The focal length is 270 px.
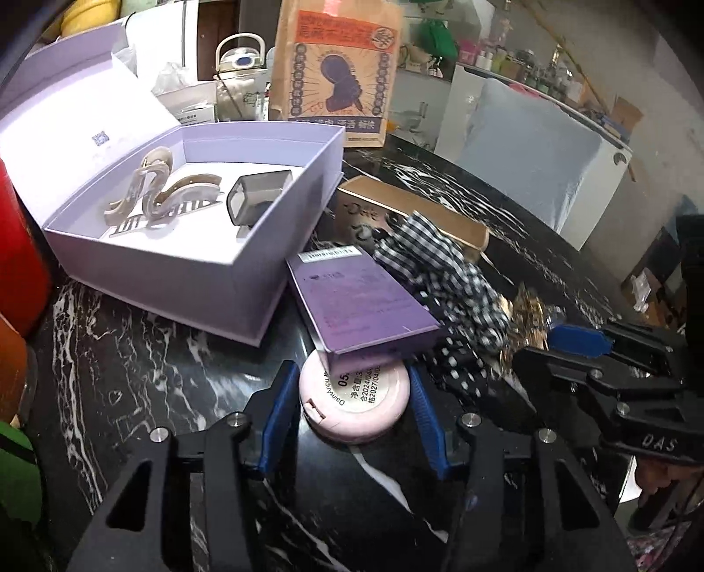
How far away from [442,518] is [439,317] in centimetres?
10.5

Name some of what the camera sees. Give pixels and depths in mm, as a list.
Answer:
- grey square clip (257, 194): 174 mm
- black marble desk (131, 364): 119 mm
- round pink compact (353, 404): 103 mm

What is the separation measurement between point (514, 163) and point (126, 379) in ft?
3.16

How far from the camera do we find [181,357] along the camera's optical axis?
129 mm

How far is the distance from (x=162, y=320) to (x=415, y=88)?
2462 millimetres

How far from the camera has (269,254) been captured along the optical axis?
0.445 feet

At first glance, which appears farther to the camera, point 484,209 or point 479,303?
point 484,209

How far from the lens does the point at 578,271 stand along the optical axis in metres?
0.23

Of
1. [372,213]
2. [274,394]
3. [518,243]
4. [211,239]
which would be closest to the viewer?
[274,394]

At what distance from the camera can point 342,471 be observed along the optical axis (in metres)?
0.10

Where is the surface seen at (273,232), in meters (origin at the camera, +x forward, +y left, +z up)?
(0.134, 0.040, 0.034)

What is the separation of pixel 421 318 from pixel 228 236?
158 mm

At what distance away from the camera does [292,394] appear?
4.19 inches

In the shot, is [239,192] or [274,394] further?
[239,192]

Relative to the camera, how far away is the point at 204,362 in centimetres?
12.9

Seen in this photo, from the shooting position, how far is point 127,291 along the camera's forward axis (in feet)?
0.43

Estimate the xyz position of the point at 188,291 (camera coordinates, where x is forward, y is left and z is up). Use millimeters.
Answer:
(115, 79, 3)

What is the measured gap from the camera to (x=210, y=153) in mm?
273
